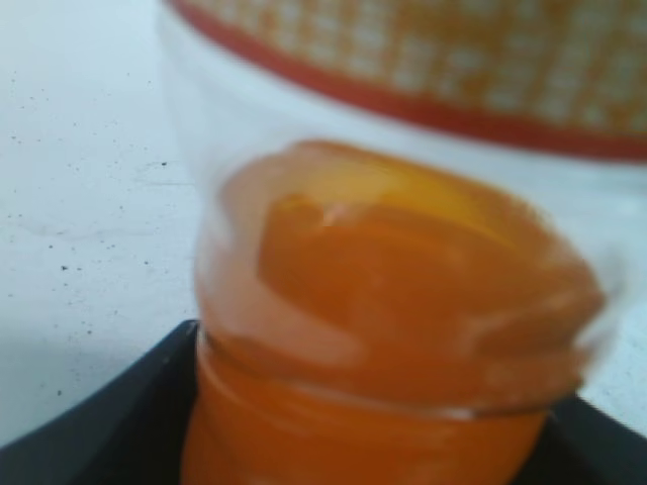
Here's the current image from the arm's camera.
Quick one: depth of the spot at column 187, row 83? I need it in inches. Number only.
12.3

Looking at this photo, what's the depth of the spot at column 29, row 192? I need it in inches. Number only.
9.0

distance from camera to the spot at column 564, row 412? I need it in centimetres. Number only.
7.9

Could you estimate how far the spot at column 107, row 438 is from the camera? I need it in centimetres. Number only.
6.8

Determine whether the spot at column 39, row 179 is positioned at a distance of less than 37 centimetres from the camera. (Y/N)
Y

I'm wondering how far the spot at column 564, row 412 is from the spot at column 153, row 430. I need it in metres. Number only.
0.066

